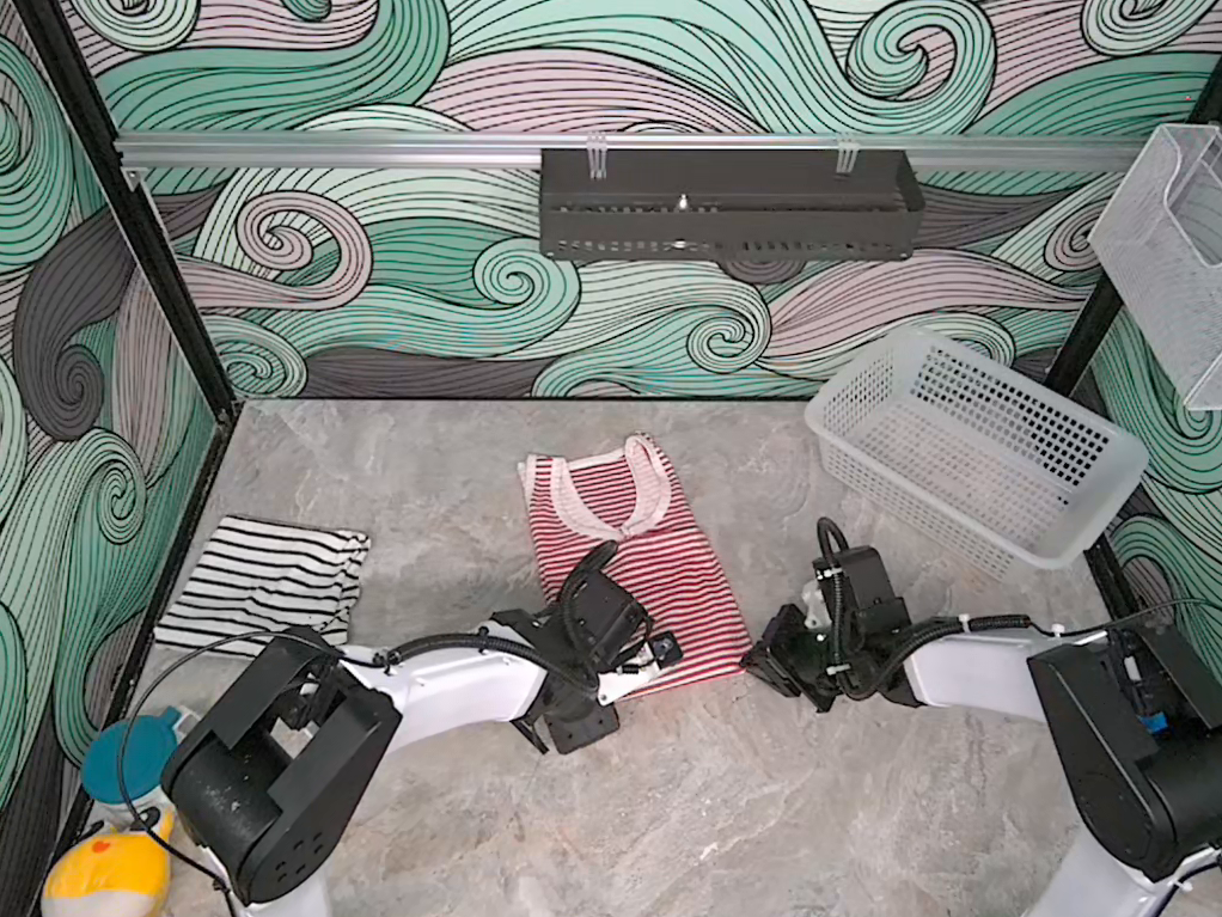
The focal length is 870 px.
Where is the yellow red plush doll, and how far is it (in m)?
(121, 862), 0.763 m
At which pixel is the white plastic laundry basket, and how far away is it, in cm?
(995, 458), 115.8 cm
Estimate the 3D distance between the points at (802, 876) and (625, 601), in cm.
33.1
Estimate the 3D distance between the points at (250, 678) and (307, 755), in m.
0.061
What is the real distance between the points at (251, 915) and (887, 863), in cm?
59.0
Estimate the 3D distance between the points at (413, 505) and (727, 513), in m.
0.405
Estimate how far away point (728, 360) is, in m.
1.231
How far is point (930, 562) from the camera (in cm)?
106.3
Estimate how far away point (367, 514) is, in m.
1.111
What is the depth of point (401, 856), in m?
0.843
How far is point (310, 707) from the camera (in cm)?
52.6
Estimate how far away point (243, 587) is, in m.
1.017
